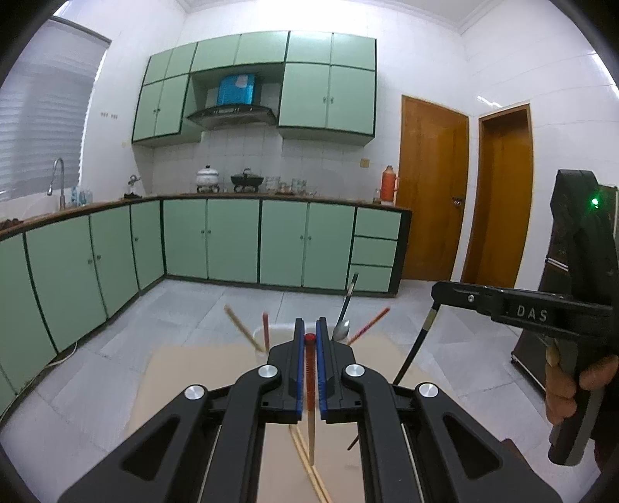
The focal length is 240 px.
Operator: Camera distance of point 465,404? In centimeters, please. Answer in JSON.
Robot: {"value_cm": 82.4}
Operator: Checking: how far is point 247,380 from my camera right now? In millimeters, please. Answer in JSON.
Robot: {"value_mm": 72}
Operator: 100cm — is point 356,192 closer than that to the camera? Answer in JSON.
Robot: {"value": false}
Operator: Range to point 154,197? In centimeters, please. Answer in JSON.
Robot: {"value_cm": 166.9}
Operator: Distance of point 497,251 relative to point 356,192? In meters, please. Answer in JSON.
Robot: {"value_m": 1.645}
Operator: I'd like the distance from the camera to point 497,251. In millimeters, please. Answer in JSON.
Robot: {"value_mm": 1912}
